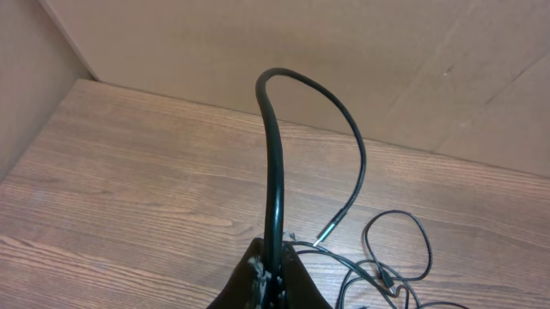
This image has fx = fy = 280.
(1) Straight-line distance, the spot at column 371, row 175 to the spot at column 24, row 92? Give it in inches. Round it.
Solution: 30 in
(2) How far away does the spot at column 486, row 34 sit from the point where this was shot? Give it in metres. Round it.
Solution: 0.38 m
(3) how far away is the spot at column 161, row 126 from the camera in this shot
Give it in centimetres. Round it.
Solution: 64 cm
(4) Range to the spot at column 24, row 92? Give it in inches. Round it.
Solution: 23 in
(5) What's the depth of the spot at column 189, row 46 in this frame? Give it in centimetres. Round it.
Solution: 52 cm
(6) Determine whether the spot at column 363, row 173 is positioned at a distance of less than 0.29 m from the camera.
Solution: nope
